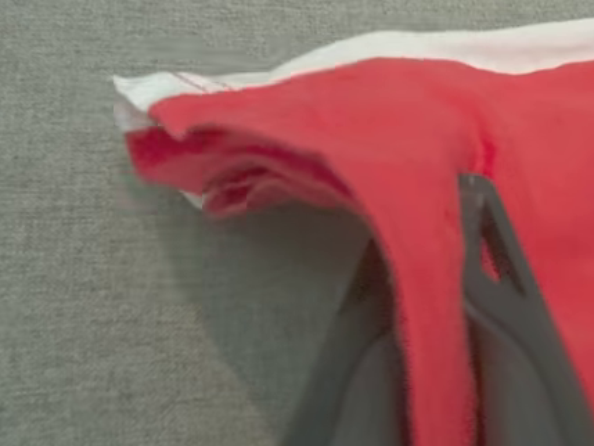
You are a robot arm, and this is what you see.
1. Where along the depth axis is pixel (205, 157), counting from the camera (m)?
0.150 m
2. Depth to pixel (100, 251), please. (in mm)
169 mm
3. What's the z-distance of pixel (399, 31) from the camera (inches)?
8.2 in
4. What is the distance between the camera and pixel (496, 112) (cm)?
16.6 cm
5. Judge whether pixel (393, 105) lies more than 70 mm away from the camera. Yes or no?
yes
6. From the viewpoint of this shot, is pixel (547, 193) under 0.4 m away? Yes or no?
yes
